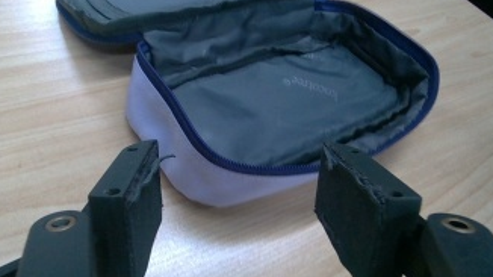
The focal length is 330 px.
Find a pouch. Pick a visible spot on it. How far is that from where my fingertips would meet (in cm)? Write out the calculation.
Where the fingertips would meet: pixel (233, 156), depth ≈ 10.8 cm
Pouch: pixel (275, 71), depth ≈ 25.4 cm
Ahead = object depth - fingertip depth = 25.4 - 10.8 = 14.6 cm
Right of the fingertips ≈ 3.9 cm
Down from the fingertips ≈ -7.2 cm
Total distance = sqrt(ahead^2 + right^2 + down^2) = sqrt(14.6^2 + 3.9^2 + (-7.2)^2) = 16.7 cm
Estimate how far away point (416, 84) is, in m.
0.251
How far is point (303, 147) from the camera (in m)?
0.204
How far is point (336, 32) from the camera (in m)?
0.286
